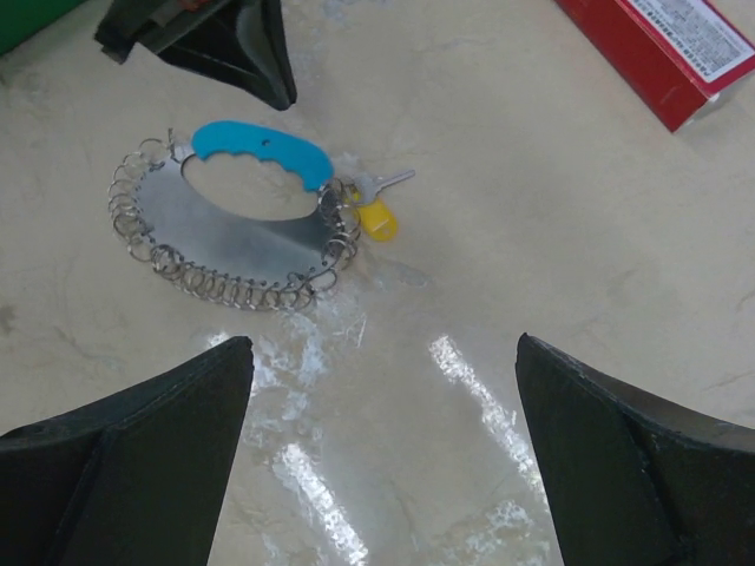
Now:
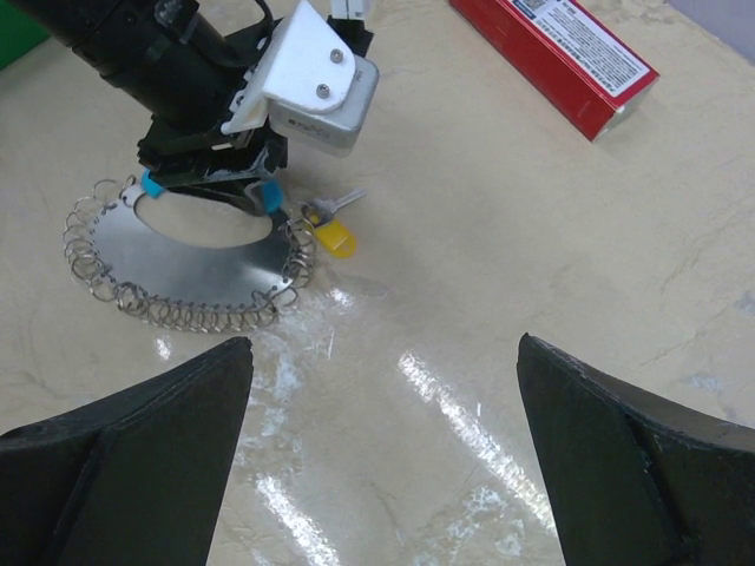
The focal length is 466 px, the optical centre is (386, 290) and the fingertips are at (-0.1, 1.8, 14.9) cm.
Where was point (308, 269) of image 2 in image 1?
[350, 251]
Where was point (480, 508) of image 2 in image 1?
[504, 524]
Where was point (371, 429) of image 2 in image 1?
[395, 426]
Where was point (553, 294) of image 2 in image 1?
[610, 300]
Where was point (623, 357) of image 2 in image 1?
[683, 379]
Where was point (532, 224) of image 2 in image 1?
[594, 221]
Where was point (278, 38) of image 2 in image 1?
out of view
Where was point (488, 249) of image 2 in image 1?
[542, 245]
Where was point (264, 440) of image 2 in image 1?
[284, 424]
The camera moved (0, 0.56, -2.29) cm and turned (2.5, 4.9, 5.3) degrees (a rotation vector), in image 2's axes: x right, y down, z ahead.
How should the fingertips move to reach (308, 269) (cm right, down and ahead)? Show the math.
In image 1: (350, 251)
Lens distortion: small
With the camera's turn undone = (350, 251) rotated by (-2.5, -4.9, -5.3) degrees = (307, 276)
Disparity in y = 276 - 269 = 7 px, too small to triangulate
Depth ≈ 35.3 cm
Right of the camera = (x - centre x) * depth / focal length = (308 - 386) * 35.3 / 466 = -5.9 cm
Down from the camera = (y - centre y) * depth / focal length = (269 - 290) * 35.3 / 466 = -1.6 cm
Offset = (right, down, depth) - fingertips = (-5.9, -1.6, 35.3) - (-0.1, 1.8, 14.9) = (-5.8, -3.4, 20.4) cm
Between the fingers? no
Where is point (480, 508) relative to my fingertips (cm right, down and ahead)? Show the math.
In image 1: (504, 524)
Lens distortion: small
With the camera's turn undone = (504, 524) rotated by (-2.5, -4.9, -5.3) degrees = (487, 535)
Disparity in y = 535 - 508 = 27 px
Pixels from centre = 535 - 290 = 245 px
Depth = (focal length * move down - pixels from centre * move ahead) / disparity = (466 * 0.56 - 245 * (-2.29)) / 27 = (260.96 - (-561.05)) / 27 = 822.01 / 27 = 30.4 cm
Right of the camera ≈ 6.2 cm
Down from the camera ≈ 14.4 cm
Offset = (right, down, depth) - fingertips = (6.2, 14.4, 30.4) - (-0.1, 1.8, 14.9) = (6.3, 12.6, 15.5) cm
Between the fingers? no
